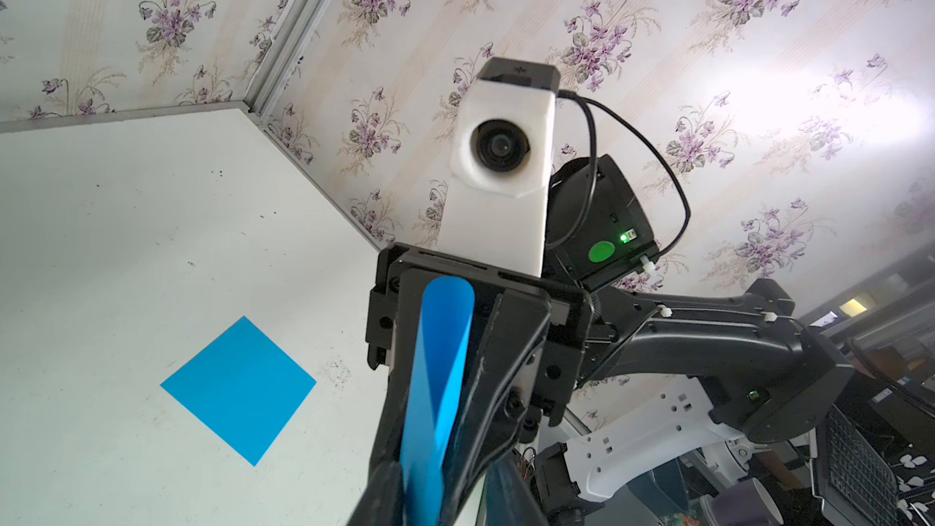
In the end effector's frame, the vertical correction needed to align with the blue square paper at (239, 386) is 23 centimeters down.
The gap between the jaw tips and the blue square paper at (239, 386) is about 42 centimeters.
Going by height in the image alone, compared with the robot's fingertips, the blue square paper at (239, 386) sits higher.
